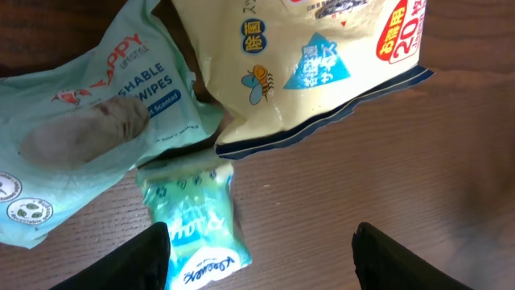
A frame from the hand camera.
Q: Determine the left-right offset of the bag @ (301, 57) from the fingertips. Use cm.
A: Right: 1.9 cm.
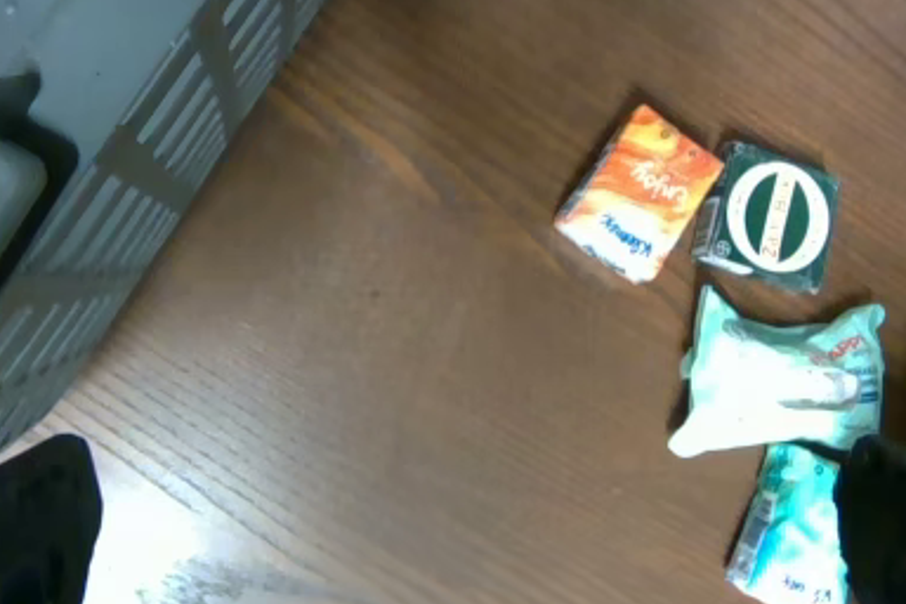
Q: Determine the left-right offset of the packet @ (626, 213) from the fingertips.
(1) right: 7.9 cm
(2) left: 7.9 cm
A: (1)
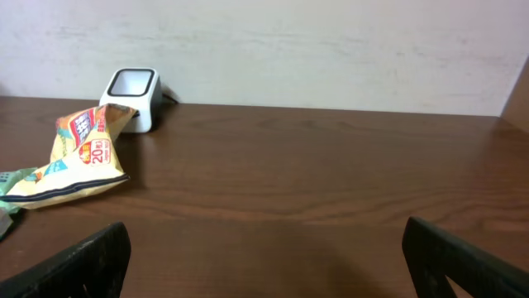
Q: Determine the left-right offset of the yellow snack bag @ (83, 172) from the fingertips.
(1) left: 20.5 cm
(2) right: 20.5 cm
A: (1)
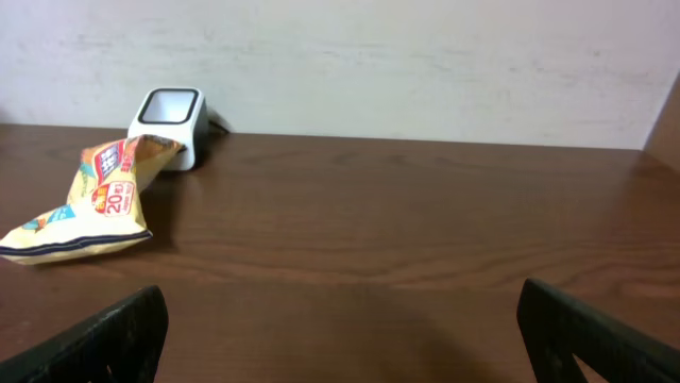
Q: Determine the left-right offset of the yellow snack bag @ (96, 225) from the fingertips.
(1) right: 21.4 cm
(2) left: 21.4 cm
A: (2)
